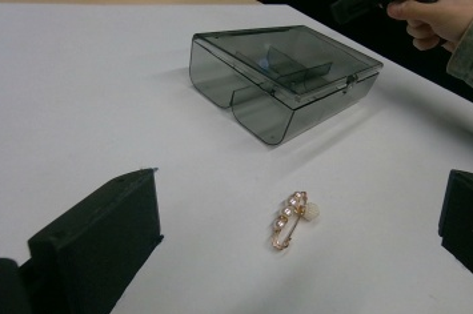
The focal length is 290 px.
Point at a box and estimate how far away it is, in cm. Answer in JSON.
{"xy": [284, 87], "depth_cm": 23.0}
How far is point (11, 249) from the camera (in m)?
0.140
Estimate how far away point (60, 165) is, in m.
0.181
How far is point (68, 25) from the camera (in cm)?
30.8
